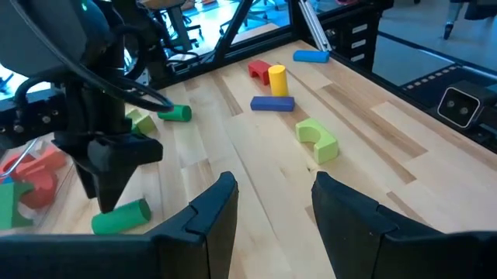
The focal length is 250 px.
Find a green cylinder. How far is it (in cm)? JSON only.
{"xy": [132, 215], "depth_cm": 30.6}
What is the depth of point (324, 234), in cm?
9.2
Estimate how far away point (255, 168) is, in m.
0.353
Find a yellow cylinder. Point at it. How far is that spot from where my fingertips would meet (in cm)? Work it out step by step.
Where the fingertips would meet: pixel (274, 185), depth ~ 11.0 cm
Yellow cylinder: pixel (276, 70), depth ~ 43.3 cm
Forward = object depth - fingertip depth = 43.3 - 11.0 = 32.3 cm
Right of the fingertips ~ 3.4 cm
Down from the fingertips ~ -14.2 cm
Distance = sqrt(forward**2 + right**2 + down**2) = sqrt(32.3**2 + 3.4**2 + (-14.2)**2) = 35.4 cm
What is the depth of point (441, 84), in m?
1.661
